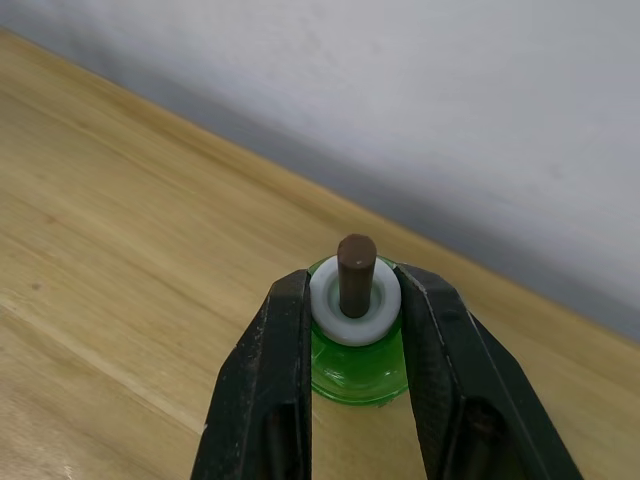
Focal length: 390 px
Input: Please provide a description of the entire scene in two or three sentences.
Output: Two black gripper jaws extend from the bottom of the view on either side of a green object with a white ring and an upright brown peg at its centre. The object is above a light wooden surface with visible grain. A plain, pale grey-white surface fills the upper right of the view.
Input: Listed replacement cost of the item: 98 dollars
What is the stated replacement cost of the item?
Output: The stated replacement cost is 98 dollars.
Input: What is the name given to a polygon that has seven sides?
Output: A heptagon
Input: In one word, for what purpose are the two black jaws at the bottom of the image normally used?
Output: Gripping
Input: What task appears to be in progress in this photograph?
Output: The robot or hand-held device appears to be grasping or positioning a green object with a white ring at its top.
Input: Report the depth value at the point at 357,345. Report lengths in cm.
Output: 8.9 centimetres
